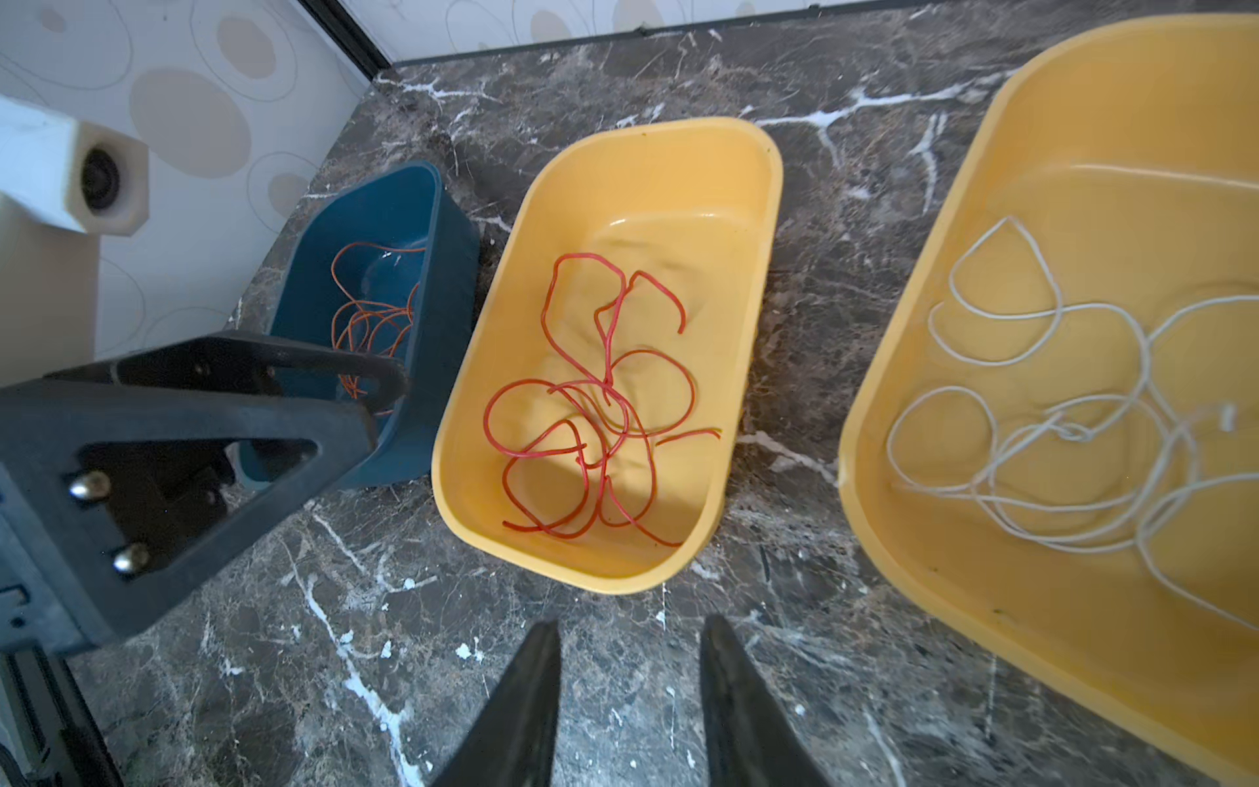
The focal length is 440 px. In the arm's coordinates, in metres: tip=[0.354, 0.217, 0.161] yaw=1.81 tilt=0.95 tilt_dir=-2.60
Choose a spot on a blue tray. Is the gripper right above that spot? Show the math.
Blue tray: at (450, 225)
Where the gripper would land: (737, 616)
Error right in the picture ≈ -0.182 m
Error up in the picture ≈ 0.254 m
Picture right, in the arm's axes = (cos(yaw), sin(yaw)) = (cos(1.81), sin(1.81)) = (-0.237, 0.972)
Picture up, in the arm's axes = (-sin(yaw), cos(yaw)) = (-0.972, -0.237)
Move = error right × picture right + error up × picture up = -0.182 × (-0.237, 0.972) + 0.254 × (-0.972, -0.237) = (-0.204, -0.237) m
Goal = tip + move = (0.354, 0.217) + (-0.204, -0.237) = (0.150, -0.020) m
Distance to move = √((-0.204)² + (-0.237)²) = 0.313 m
Lined up (within 0.02 m)? 0.313 ≥ 0.02, so no
